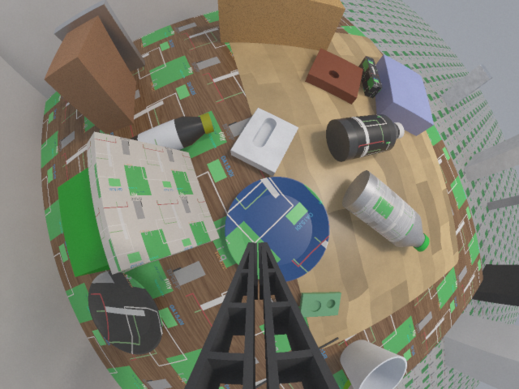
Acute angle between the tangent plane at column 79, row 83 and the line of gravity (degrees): 0 deg
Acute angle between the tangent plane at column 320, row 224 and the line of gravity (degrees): 59 deg
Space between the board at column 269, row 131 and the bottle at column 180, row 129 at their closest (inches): 1.4 inches
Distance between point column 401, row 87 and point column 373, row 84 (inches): 2.4 inches
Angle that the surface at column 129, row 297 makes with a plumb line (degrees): 90 deg
